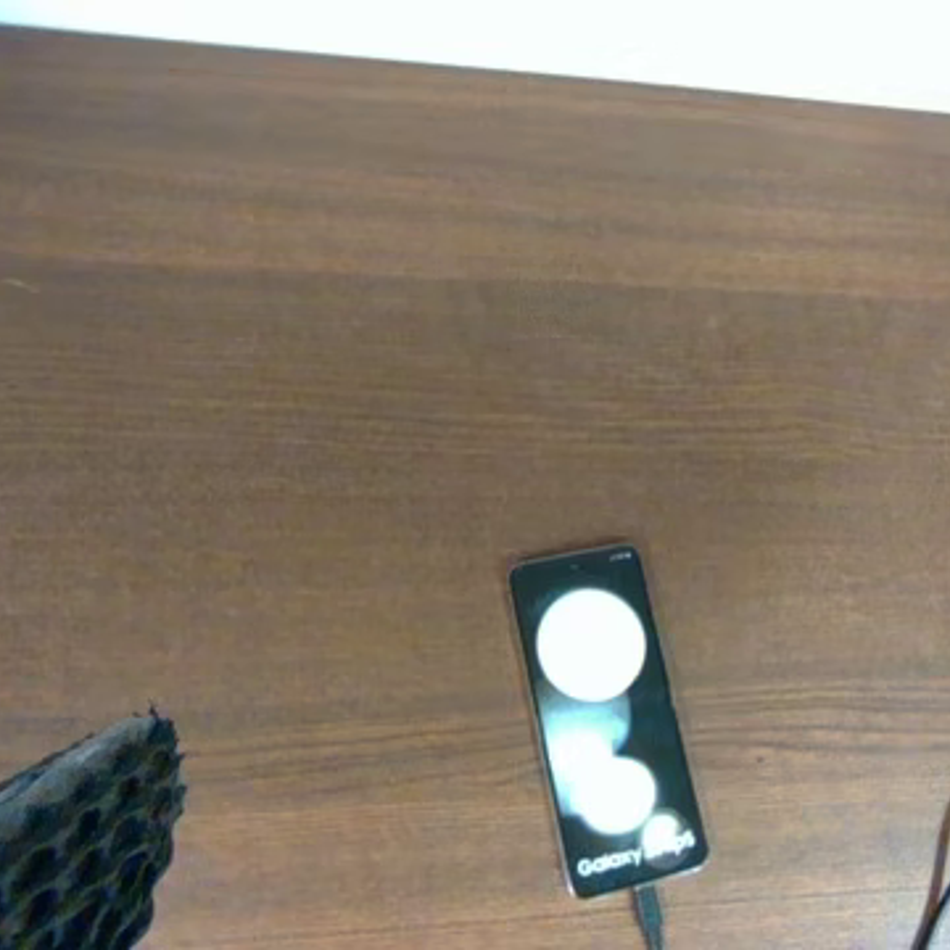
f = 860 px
The distance separating the phone @ column 624, row 792 from the fingertips is 353 mm.
